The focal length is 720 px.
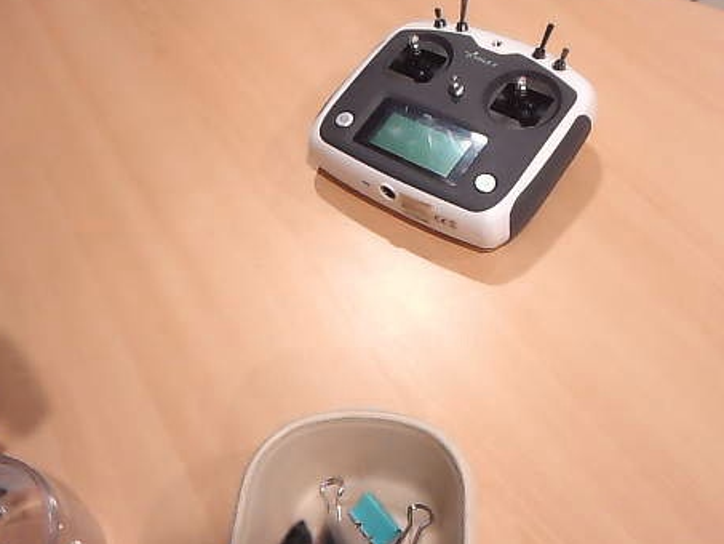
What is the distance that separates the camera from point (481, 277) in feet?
1.567

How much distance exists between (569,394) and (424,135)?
19.6 centimetres

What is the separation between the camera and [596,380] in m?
0.426

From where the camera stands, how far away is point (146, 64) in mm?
655

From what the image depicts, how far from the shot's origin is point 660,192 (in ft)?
1.645

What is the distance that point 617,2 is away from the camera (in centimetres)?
62.9

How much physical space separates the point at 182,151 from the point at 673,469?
0.418 meters

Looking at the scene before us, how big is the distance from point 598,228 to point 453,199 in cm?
10.6

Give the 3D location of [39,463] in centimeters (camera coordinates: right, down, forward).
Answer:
(-19.1, 11.3, 43.9)

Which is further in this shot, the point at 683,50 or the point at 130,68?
the point at 130,68

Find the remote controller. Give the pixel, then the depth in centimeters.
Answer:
(456, 138), 48.9 centimeters

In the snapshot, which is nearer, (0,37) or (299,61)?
(299,61)

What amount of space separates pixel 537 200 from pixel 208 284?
23.1 cm

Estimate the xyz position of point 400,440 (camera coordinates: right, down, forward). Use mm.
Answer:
(20, 88, 380)

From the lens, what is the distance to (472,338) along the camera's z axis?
1.486 ft

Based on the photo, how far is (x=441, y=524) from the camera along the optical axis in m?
0.381

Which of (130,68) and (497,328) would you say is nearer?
(497,328)

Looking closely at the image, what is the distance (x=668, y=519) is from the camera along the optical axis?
377 mm

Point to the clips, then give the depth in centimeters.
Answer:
[384, 543], 37.8 centimeters
